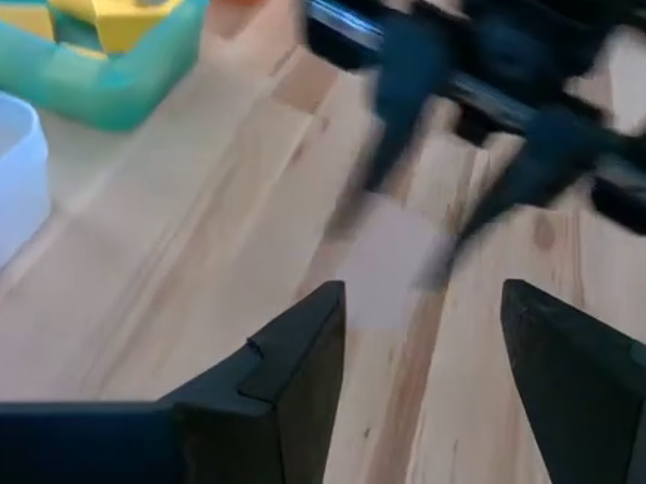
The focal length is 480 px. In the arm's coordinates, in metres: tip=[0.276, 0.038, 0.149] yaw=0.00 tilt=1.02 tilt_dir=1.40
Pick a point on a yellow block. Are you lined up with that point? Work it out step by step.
Yellow block: at (28, 17)
Spot straight below the gripper: (321, 454)
Gap right in the picture ≈ -0.224 m
Gap up in the picture ≈ 0.256 m
Picture right, in the arm's axes = (cos(yaw), sin(yaw)) = (cos(0.00), sin(0.00)) = (1.000, 0.000)
Picture up, in the arm's axes = (-sin(yaw), cos(yaw)) = (0.000, 1.000)
Move = gap right × picture right + gap up × picture up = -0.224 × (1.000, 0.000) + 0.256 × (0.000, 1.000) = (-0.224, 0.256) m
Goal = tip + move = (0.276, 0.038) + (-0.224, 0.256) = (0.052, 0.294) m
Length of the move = √((-0.224)² + 0.256²) = 0.340 m
Lined up (within 0.02 m)? 0.340 ≥ 0.02, so no
